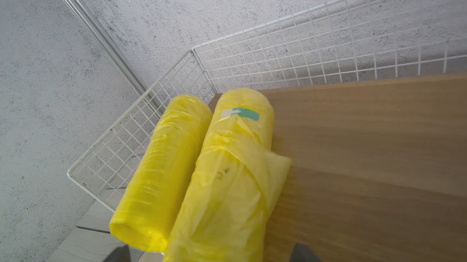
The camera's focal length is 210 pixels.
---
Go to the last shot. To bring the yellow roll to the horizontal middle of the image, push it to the right.
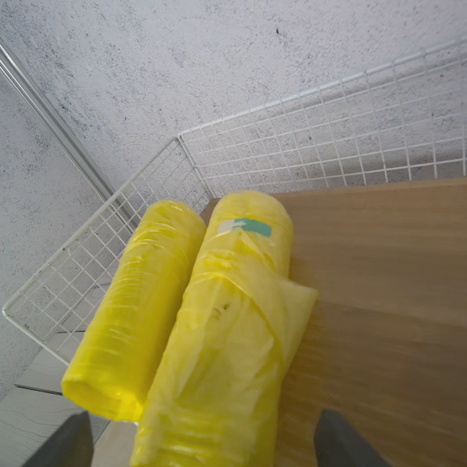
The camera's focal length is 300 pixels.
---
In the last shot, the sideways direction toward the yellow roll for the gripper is left.
